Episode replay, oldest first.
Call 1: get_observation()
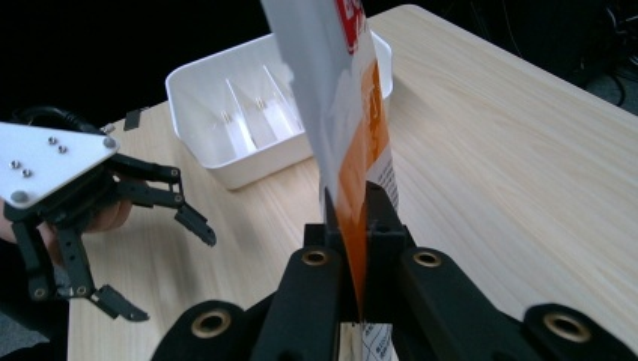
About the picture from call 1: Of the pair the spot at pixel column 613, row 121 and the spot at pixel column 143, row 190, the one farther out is the spot at pixel column 613, row 121.
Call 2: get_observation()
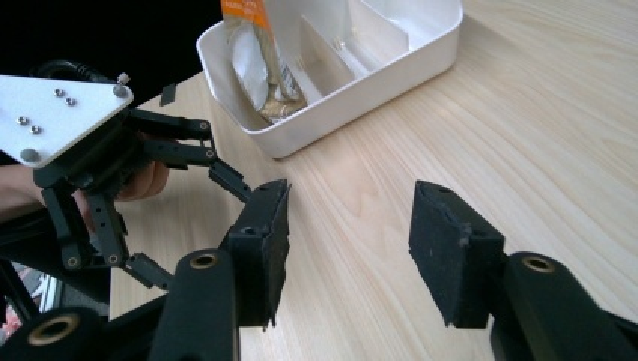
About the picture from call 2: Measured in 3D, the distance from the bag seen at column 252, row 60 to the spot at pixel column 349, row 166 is 5.5 inches.
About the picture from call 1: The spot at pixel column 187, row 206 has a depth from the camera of 10.5 inches.
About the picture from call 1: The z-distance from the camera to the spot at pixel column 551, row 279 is 10.1 inches.
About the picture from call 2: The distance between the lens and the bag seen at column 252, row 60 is 12.5 inches.
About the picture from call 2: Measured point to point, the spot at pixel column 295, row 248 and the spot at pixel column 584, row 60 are 11.7 inches apart.
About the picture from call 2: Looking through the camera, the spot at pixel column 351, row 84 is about 11.1 inches away.
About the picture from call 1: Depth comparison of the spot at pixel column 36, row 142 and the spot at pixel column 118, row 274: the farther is the spot at pixel column 118, row 274.
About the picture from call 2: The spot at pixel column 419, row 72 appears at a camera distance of 12.0 inches.
